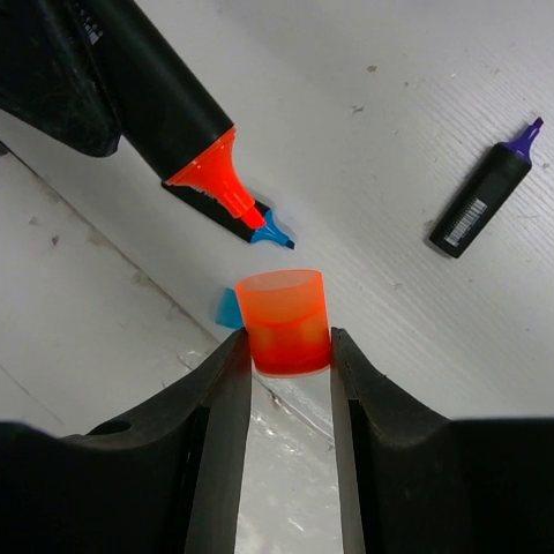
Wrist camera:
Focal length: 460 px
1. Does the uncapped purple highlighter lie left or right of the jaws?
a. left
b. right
b
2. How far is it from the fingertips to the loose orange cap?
1.7 cm
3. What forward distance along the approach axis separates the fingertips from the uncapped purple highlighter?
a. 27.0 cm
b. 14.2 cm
b
